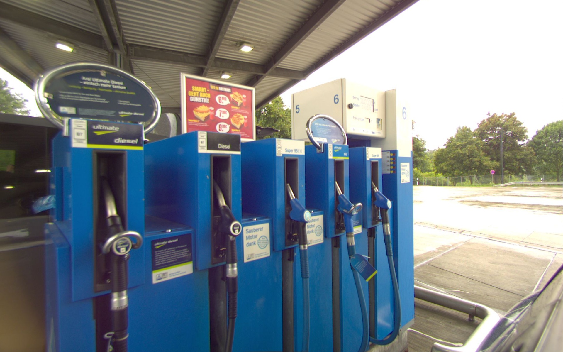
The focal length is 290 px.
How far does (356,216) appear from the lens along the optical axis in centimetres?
1042

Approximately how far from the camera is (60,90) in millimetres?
12379

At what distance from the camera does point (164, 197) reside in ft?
7.78

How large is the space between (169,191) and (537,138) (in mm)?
66670

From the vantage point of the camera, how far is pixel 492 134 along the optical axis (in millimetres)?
49253

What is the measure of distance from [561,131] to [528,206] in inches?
1902

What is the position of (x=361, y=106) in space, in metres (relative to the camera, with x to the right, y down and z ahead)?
(0.50, -0.38, 1.74)

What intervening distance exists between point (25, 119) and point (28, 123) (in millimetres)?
23

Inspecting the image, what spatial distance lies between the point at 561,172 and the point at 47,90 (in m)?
66.4

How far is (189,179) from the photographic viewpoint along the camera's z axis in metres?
1.98

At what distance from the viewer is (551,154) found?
53321 millimetres

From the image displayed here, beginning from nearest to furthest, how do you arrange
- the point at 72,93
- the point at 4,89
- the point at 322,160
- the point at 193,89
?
the point at 193,89 → the point at 322,160 → the point at 72,93 → the point at 4,89

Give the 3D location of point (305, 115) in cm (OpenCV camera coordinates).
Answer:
(20, -41, 217)

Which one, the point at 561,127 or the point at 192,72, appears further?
the point at 561,127

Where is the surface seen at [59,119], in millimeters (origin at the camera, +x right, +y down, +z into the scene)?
(-1539, -362, 2049)

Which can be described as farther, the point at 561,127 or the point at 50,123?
the point at 561,127

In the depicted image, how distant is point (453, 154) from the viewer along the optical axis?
50170 mm

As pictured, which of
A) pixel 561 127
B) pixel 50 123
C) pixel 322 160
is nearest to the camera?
pixel 322 160

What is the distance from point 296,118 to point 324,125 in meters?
0.50

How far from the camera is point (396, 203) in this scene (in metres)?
14.4

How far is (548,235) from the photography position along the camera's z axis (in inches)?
277

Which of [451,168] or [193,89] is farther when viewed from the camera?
[451,168]

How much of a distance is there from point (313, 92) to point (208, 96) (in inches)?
33.6
